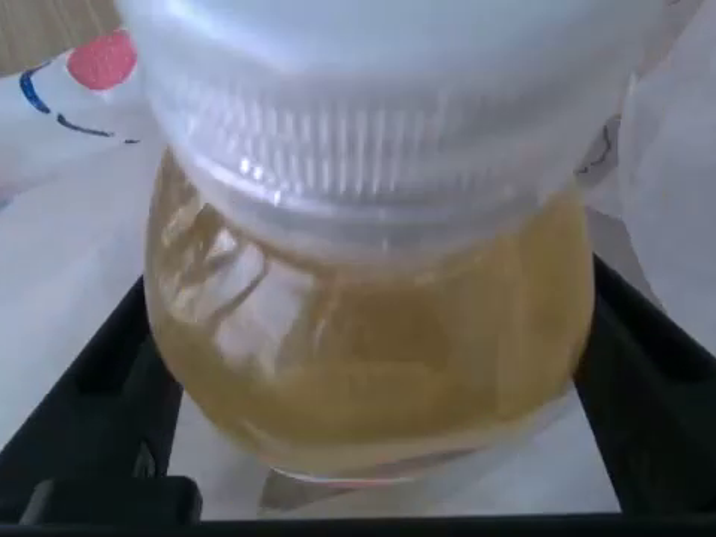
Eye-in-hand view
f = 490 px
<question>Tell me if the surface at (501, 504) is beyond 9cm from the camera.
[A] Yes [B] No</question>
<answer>A</answer>
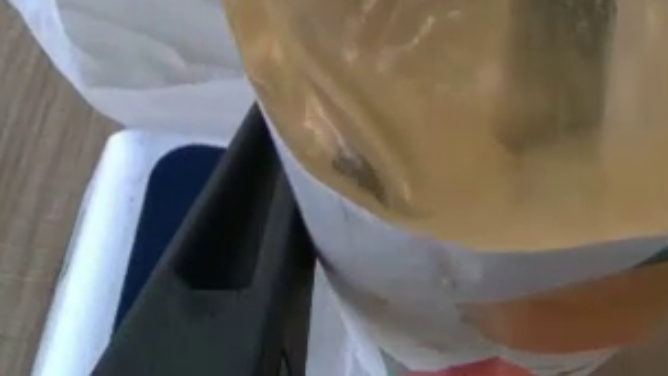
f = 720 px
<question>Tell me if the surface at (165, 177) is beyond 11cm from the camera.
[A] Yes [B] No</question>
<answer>A</answer>
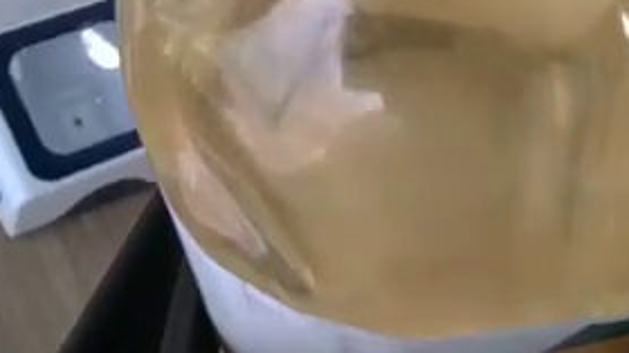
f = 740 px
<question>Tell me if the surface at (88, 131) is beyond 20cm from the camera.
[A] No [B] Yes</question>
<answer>B</answer>
